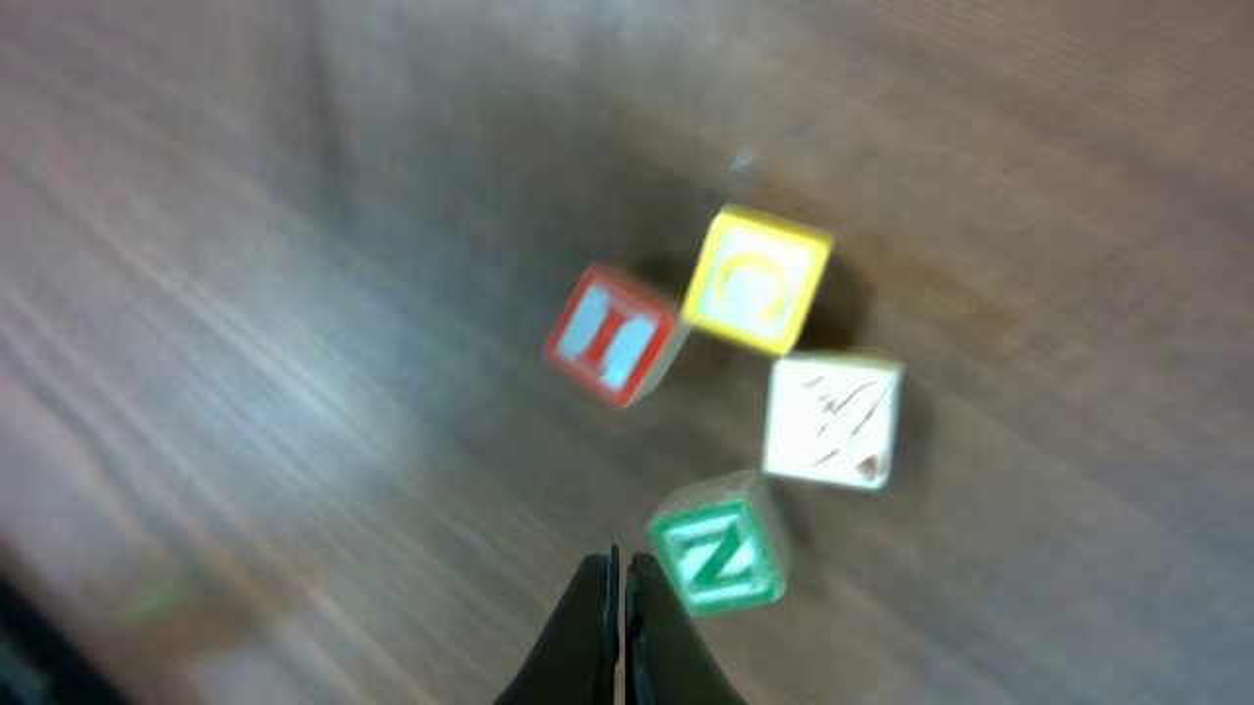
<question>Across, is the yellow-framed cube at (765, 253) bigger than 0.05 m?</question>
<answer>No</answer>
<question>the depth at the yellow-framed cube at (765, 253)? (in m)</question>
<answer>0.160 m</answer>
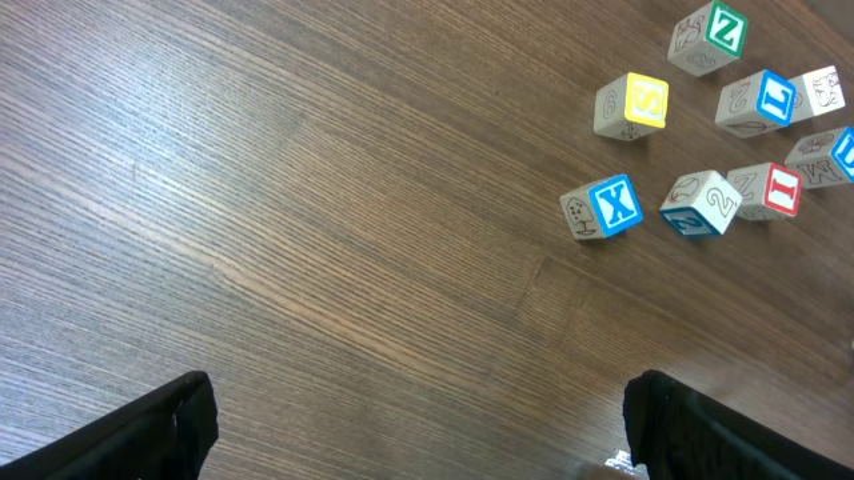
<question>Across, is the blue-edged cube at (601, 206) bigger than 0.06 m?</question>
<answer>No</answer>
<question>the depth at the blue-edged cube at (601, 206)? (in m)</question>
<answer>0.246 m</answer>
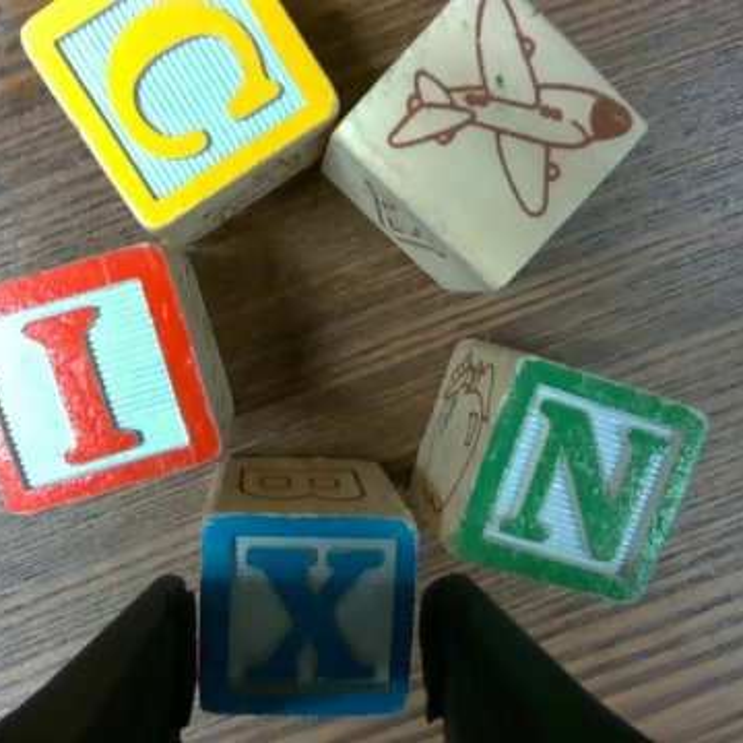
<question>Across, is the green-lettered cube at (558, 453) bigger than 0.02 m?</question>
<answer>Yes</answer>
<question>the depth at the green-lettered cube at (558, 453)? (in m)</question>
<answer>0.092 m</answer>
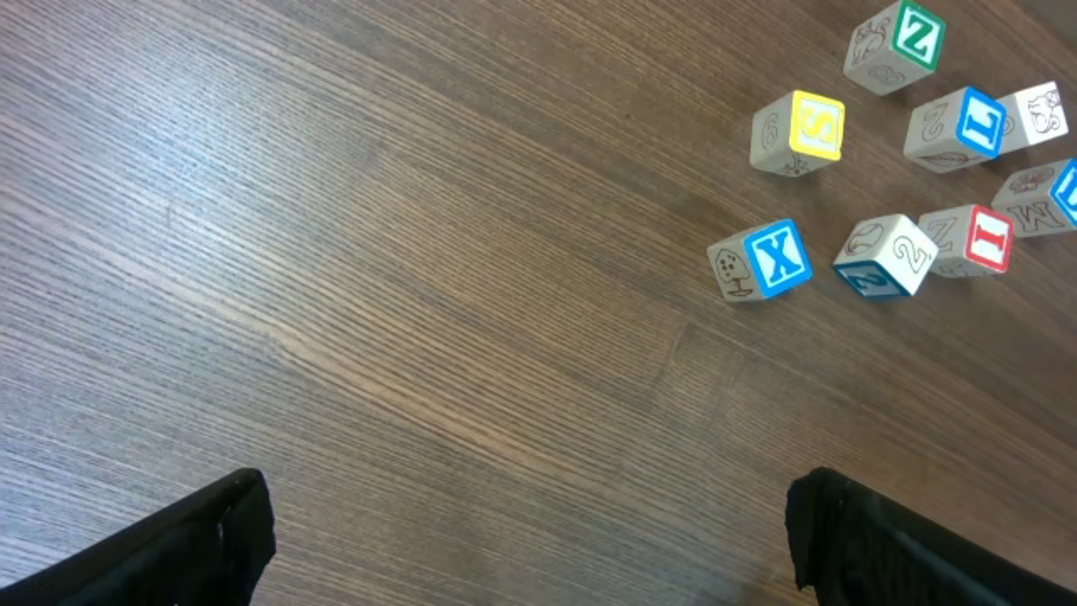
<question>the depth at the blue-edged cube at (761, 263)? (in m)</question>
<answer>0.247 m</answer>
